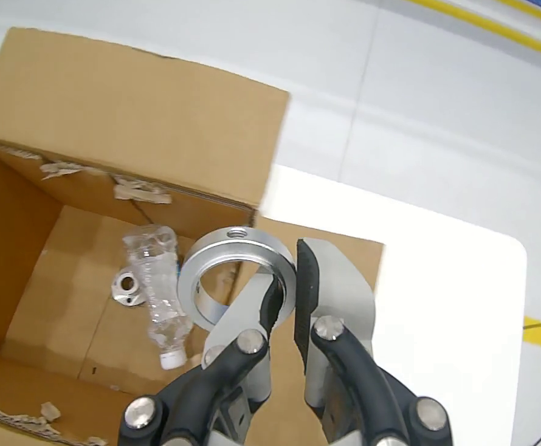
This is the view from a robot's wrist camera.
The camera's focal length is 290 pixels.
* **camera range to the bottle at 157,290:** 37.2 centimeters.
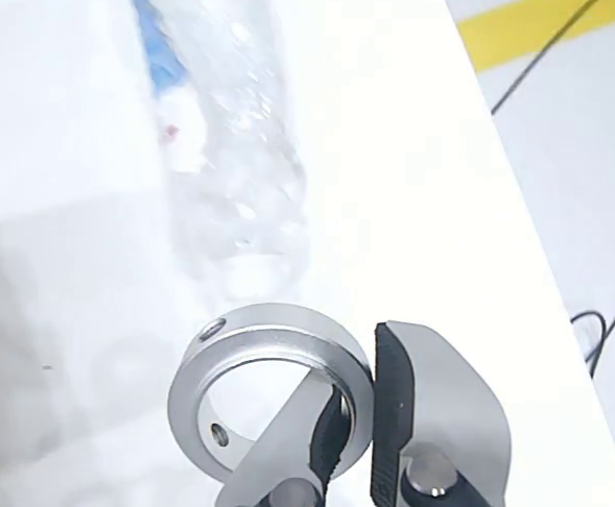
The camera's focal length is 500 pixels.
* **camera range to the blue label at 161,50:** 24.2 centimeters.
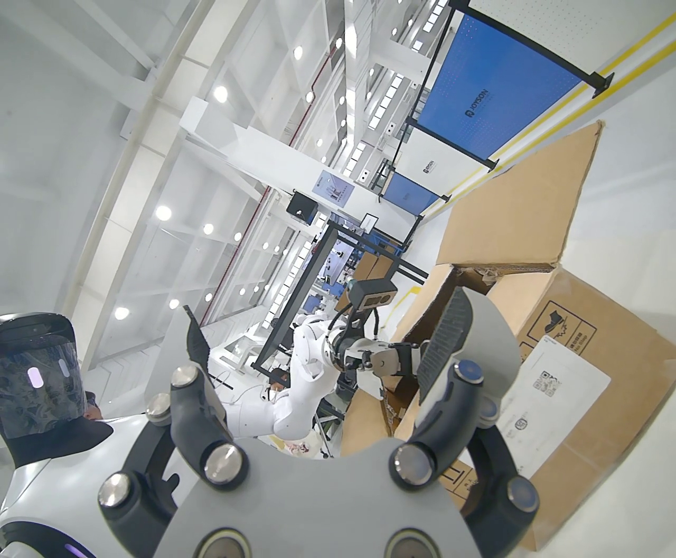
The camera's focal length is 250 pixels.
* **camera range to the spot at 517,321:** 20.1 centimeters.
